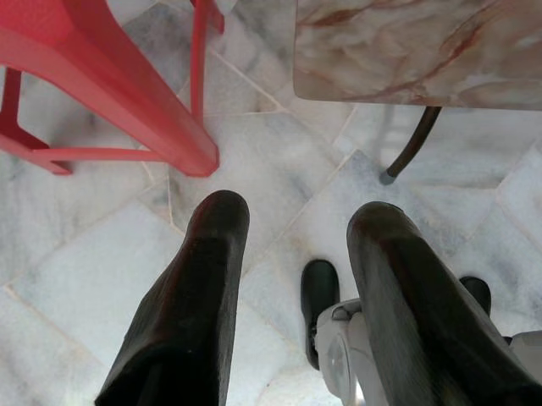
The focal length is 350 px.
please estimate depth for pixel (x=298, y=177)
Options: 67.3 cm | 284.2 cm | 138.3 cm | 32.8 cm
67.3 cm
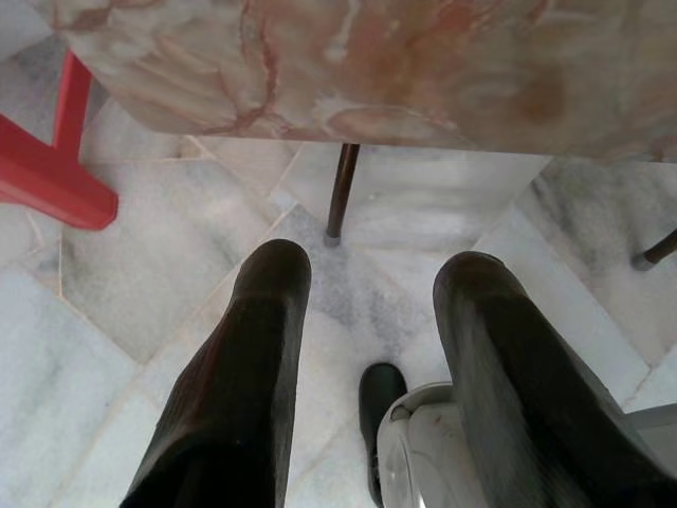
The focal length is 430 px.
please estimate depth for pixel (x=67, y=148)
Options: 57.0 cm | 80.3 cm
57.0 cm
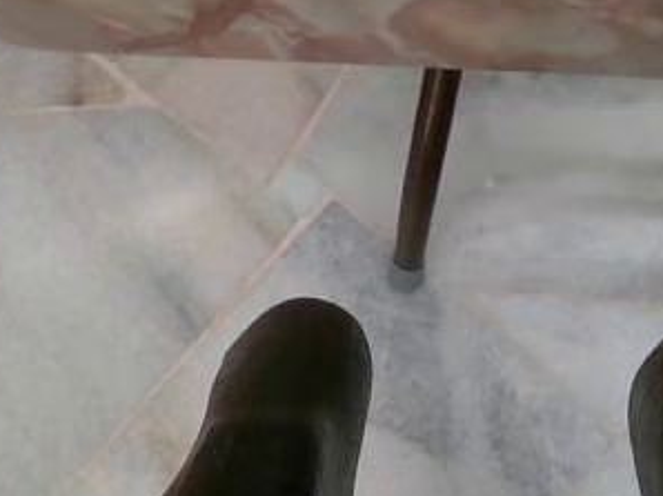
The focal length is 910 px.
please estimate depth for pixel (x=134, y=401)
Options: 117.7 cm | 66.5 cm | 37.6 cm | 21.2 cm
66.5 cm
